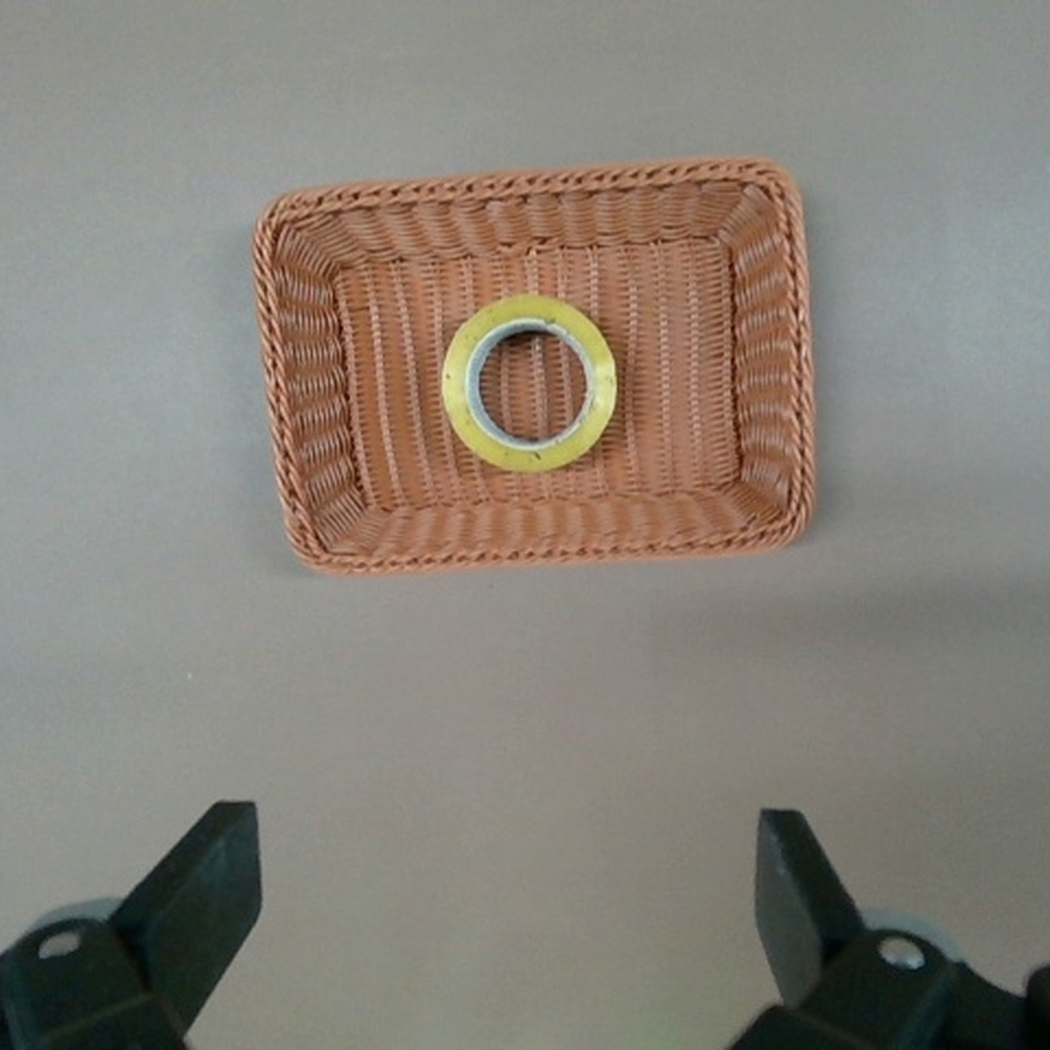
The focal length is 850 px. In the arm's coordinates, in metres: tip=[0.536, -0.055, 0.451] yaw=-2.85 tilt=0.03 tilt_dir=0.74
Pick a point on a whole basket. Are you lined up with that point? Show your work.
Whole basket: at (532, 537)
Going straight down, the gripper lands at: (565, 567)
Error right in the picture ≈ -0.021 m
Error up in the picture ≈ 0.019 m
Picture right, in the arm's axes = (cos(yaw), sin(yaw)) = (cos(-2.85), sin(-2.85)) = (-0.958, -0.287)
Picture up, in the arm's axes = (-sin(yaw), cos(yaw)) = (0.287, -0.958)
Move = error right × picture right + error up × picture up = -0.021 × (-0.958, -0.287) + 0.019 × (0.287, -0.958) = (0.026, -0.012) m
New position = tip + move = (0.536, -0.055) + (0.026, -0.012) = (0.562, -0.067) m
Length of the move = √(0.026² + (-0.012)²) = 0.029 m
Lined up (within 0.02 m)? 0.029 ≥ 0.02, so no
